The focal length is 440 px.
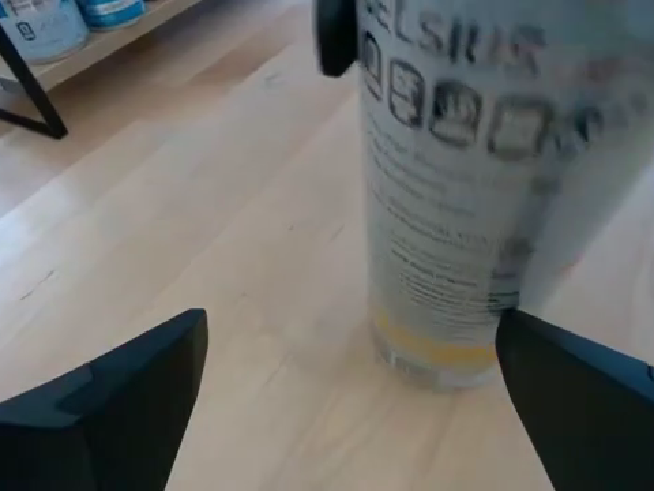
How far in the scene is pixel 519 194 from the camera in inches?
3.31

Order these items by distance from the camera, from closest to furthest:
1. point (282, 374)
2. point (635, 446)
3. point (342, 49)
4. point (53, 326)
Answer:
point (635, 446) < point (342, 49) < point (282, 374) < point (53, 326)

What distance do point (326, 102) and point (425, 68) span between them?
0.825ft

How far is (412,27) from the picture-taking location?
0.226 feet

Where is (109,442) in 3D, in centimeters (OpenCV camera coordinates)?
(-3.2, 2.9, 6.3)

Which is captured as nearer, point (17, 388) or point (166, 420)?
point (166, 420)

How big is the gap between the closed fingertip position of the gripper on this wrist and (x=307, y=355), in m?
0.078

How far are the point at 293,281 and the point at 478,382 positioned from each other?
0.091 meters

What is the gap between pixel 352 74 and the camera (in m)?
0.336

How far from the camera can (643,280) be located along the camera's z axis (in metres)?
0.193

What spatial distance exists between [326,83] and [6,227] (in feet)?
0.771

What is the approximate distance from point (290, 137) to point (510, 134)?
22.8cm

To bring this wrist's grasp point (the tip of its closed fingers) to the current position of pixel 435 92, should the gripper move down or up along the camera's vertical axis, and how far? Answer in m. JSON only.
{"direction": "up", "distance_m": 0.045}

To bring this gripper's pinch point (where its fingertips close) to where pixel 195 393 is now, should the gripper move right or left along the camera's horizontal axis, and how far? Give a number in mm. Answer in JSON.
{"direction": "left", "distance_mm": 34}

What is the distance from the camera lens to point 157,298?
209mm

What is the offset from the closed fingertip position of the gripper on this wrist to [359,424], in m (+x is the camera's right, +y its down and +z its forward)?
(0.007, 0.046, 0.052)

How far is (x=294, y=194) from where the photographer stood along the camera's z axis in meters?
0.251

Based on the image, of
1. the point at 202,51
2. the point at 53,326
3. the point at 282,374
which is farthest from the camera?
the point at 202,51

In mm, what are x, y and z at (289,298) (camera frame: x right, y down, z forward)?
(-17, 24, 203)

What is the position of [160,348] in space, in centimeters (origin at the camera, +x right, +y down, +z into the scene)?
(-3.1, 1.9, 7.9)

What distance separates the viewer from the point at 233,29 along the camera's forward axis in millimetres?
420

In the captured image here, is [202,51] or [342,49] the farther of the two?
[202,51]

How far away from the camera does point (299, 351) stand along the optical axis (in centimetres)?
18.4

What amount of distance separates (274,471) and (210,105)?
0.861 feet

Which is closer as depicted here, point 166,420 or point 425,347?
point 166,420

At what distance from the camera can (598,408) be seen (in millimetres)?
74

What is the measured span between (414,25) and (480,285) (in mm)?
64
